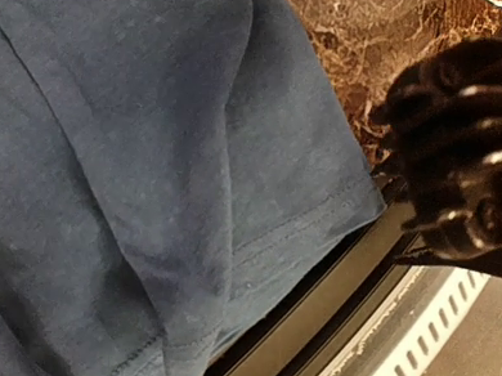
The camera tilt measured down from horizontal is 61 degrees.
